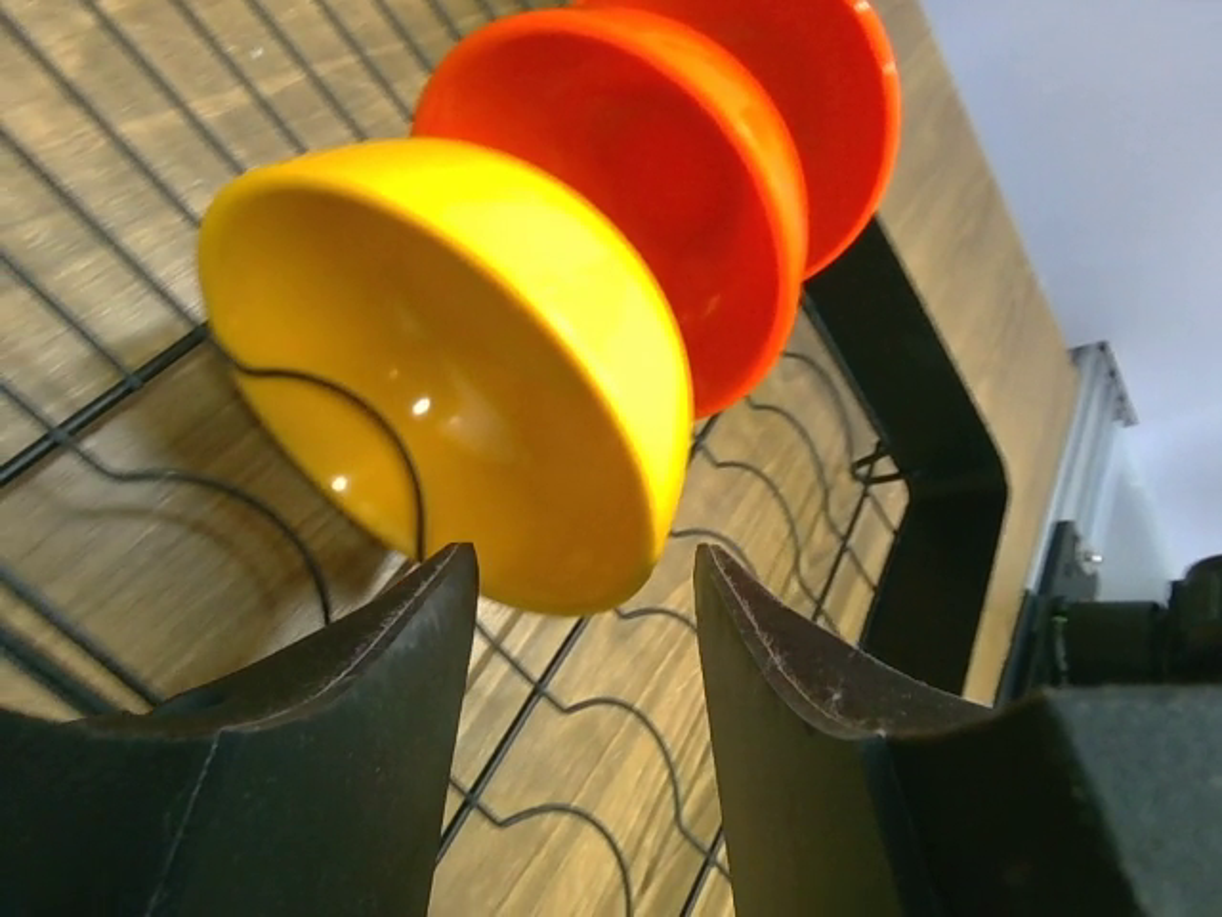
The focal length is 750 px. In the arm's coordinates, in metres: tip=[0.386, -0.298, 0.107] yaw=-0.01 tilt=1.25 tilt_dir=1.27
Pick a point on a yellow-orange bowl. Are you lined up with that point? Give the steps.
Yellow-orange bowl: pixel (537, 291)
Where the gripper would land if lowered vertically: (584, 561)
Gap right in the image ≈ -0.032 m
Gap up in the image ≈ 0.037 m
Image right, in the arm's axes = (cos(yaw), sin(yaw)) = (cos(-0.01), sin(-0.01)) = (1.000, -0.010)
Image up, in the arm's axes = (-sin(yaw), cos(yaw)) = (0.010, 1.000)
Move = gap right × image right + gap up × image up = -0.032 × (1.000, -0.010) + 0.037 × (0.010, 1.000) = (-0.032, 0.037) m
Goal = tip + move = (0.386, -0.298) + (-0.032, 0.037) = (0.354, -0.261) m
Distance to move = √((-0.032)² + 0.037²) = 0.049 m
Lined up (within 0.02 m)? 0.049 ≥ 0.02, so no
